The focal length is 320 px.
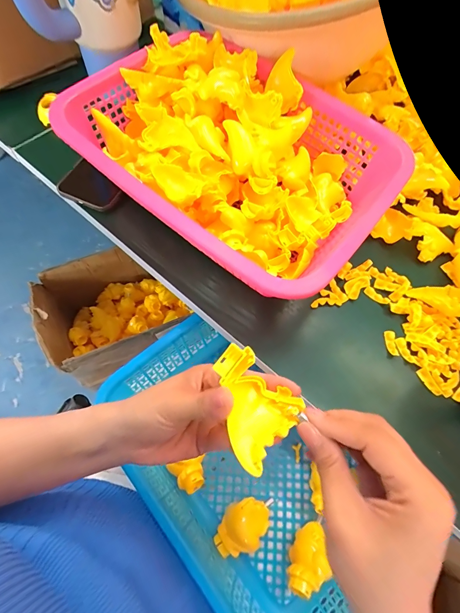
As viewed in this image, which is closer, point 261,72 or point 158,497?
point 158,497

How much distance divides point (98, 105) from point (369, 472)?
0.47m

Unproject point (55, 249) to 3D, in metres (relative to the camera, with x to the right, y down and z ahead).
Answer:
(-0.714, -0.235, 1.298)

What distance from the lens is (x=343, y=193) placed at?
0.42m

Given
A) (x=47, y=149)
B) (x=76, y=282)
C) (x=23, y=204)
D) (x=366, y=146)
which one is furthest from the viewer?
(x=23, y=204)

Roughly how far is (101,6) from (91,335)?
685mm

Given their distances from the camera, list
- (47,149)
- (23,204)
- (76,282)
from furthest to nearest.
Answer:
(23,204) > (76,282) > (47,149)

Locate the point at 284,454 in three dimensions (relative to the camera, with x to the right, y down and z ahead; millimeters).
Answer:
(70, 193, 411)

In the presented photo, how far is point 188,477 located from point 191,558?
0.07 meters

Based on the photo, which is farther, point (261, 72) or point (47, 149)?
point (47, 149)

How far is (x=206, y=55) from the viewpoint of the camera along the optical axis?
1.369 ft

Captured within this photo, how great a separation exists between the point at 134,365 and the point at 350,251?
0.27 metres

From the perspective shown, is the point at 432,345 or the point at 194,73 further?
the point at 194,73

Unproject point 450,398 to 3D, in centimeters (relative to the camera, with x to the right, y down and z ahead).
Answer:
(22.8, 9.5, 32.7)

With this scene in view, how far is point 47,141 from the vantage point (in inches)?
18.81

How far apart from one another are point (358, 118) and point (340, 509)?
0.40m

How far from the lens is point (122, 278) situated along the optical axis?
96.9cm

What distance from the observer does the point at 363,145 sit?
15.21 inches

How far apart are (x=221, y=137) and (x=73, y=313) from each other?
2.713ft

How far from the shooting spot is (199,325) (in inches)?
15.72

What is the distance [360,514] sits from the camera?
0.568 ft

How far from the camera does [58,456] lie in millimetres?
260

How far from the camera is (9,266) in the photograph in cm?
128.9
